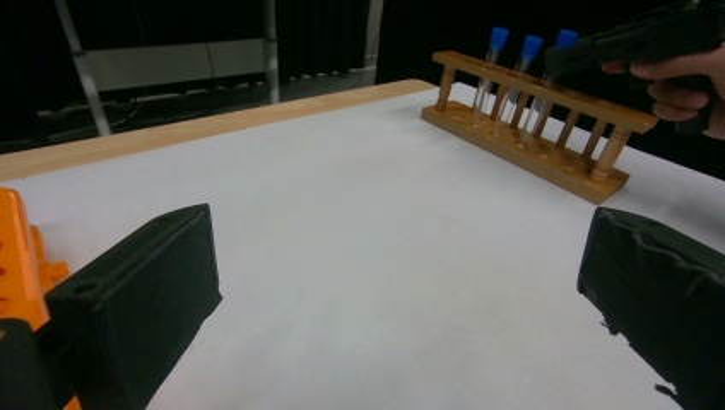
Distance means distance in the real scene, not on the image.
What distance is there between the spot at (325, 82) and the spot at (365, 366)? 241.0 centimetres
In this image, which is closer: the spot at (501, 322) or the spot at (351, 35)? The spot at (501, 322)
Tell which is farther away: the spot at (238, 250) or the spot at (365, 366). The spot at (238, 250)
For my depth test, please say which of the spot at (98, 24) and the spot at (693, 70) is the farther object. The spot at (98, 24)
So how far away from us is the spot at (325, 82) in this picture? 242.8 centimetres
